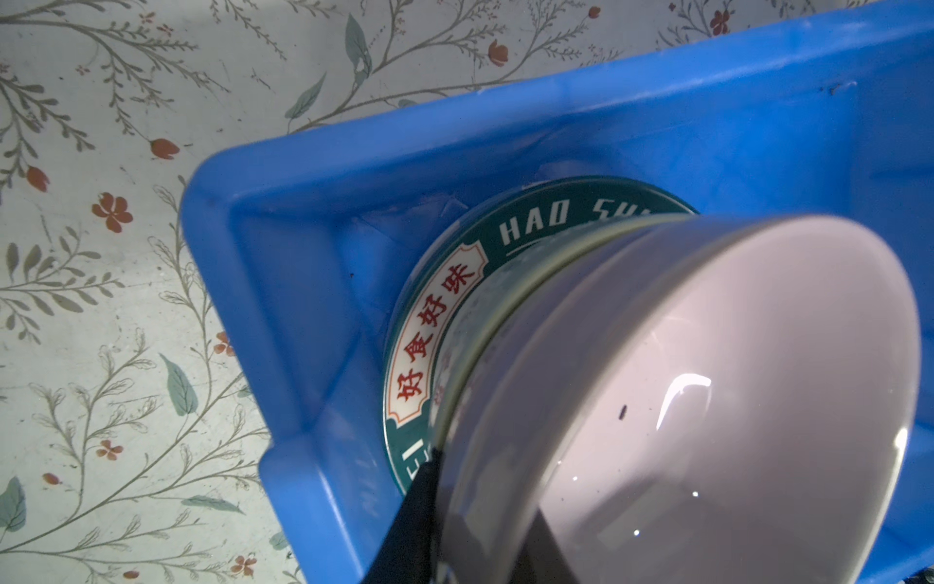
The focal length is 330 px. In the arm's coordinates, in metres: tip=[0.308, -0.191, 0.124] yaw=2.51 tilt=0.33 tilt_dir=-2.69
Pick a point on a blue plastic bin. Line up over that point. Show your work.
Blue plastic bin: at (783, 118)
Where the gripper would land: (442, 379)
Offset right in the picture ≈ 0.218 m
Offset up in the picture ≈ 0.131 m
Picture right, in the arm's axes = (cos(yaw), sin(yaw)) = (cos(2.51), sin(2.51)) = (-0.807, 0.590)
Picture up, in the arm's axes = (-sin(yaw), cos(yaw)) = (-0.590, -0.807)
Move = offset right * picture right + offset up * picture up = 0.218 * (-0.807, 0.590) + 0.131 * (-0.590, -0.807) = (-0.253, 0.023) m
Goal = tip + move = (0.308, -0.191) + (-0.253, 0.023) = (0.055, -0.168) m
Length of the move = sqrt((-0.253)^2 + 0.023^2) = 0.254 m
Lined up before the move (within 0.02 m)? 0.254 >= 0.02, so no
